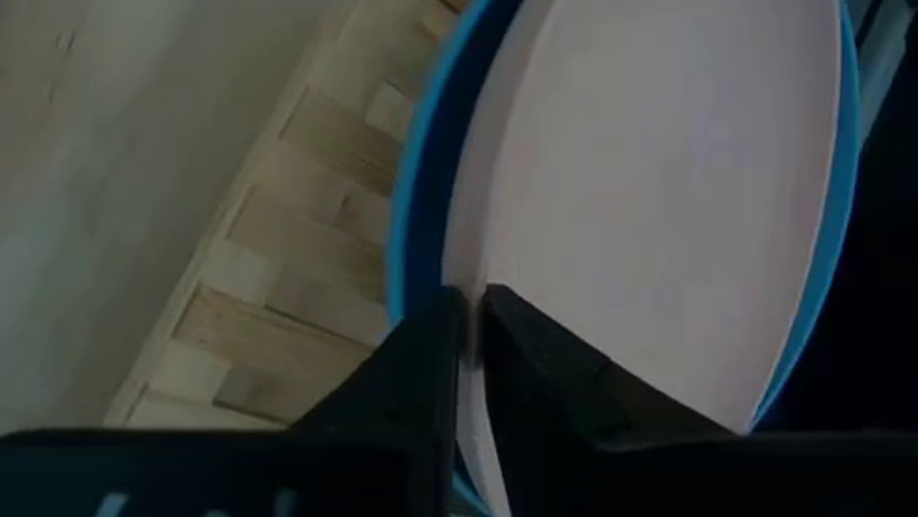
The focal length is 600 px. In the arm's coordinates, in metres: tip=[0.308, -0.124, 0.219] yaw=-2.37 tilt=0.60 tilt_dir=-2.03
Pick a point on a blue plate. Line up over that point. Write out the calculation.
Blue plate: at (426, 205)
Spot straight below the gripper: (335, 252)
Offset right in the image ≈ 0.006 m
Offset up in the image ≈ 0.016 m
Image right, in the arm's axes = (cos(yaw), sin(yaw)) = (cos(-2.37), sin(-2.37)) = (-0.717, -0.697)
Image up, in the arm's axes = (-sin(yaw), cos(yaw)) = (0.697, -0.717)
Move = offset right × image right + offset up × image up = 0.006 × (-0.717, -0.697) + 0.016 × (0.697, -0.717) = (0.007, -0.016) m
Target = tip + move = (0.308, -0.124) + (0.007, -0.016) = (0.315, -0.140) m
Distance to move = √(0.007² + (-0.016)²) = 0.017 m
Lined up before the move (within 0.02 m)? 0.017 < 0.02, so yes
